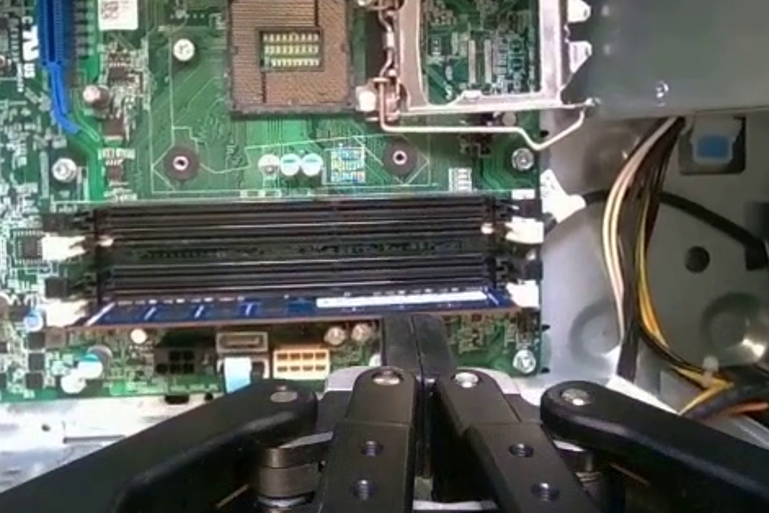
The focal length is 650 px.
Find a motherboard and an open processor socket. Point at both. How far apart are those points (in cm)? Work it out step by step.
Motherboard: pixel (167, 123), depth ≈ 21.9 cm
Open processor socket: pixel (286, 51), depth ≈ 21.9 cm
Offset across the image ≈ 4.7 cm
Depth offset = 21.9 − 21.9 = 0.0 cm
Total distance = √(offset across the image² + depth offset²) = √(4.7² + 0.0²) = 4.7 cm
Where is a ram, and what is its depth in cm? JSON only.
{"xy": [299, 303], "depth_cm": 21.0}
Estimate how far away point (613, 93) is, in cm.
18.9
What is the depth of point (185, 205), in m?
0.216
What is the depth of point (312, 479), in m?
0.108
